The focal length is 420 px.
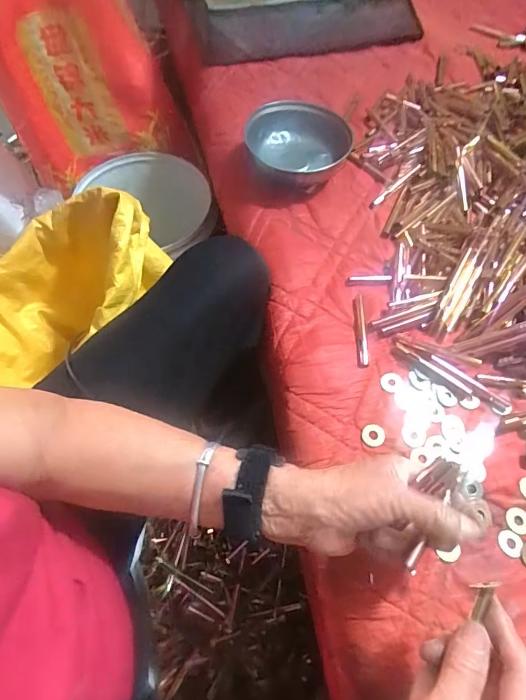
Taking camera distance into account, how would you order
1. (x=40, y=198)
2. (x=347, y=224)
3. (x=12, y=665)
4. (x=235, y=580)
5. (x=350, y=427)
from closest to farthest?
1. (x=12, y=665)
2. (x=350, y=427)
3. (x=347, y=224)
4. (x=235, y=580)
5. (x=40, y=198)

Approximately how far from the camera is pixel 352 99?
656mm

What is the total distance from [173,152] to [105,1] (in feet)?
0.862

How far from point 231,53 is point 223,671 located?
3.465 ft

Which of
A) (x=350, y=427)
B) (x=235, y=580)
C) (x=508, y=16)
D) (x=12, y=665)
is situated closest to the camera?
(x=12, y=665)

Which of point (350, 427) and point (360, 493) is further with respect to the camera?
point (350, 427)

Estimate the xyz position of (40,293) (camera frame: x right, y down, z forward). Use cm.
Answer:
(-36.1, -9.2, 68.3)

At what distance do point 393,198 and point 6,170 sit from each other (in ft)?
2.840

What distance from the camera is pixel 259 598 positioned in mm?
618

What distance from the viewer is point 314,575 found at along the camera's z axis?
0.387m

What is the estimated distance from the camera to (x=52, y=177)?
84.1 centimetres

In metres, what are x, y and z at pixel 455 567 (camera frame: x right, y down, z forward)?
(0.165, 0.187, 0.360)

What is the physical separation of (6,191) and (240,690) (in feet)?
3.429

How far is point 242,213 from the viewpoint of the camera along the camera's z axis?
552 millimetres

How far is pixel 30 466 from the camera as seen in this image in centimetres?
28.8

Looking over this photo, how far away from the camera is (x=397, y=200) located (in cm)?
54.9

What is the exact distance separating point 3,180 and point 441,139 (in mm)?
897

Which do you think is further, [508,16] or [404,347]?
[508,16]

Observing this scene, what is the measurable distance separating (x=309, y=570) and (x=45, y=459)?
0.831 ft

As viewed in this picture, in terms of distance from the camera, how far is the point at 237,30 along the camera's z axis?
724 mm

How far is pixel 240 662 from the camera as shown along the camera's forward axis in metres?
0.605

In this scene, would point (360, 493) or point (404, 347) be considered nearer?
point (360, 493)

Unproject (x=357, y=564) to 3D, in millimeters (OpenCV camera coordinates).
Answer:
(82, 185, 364)
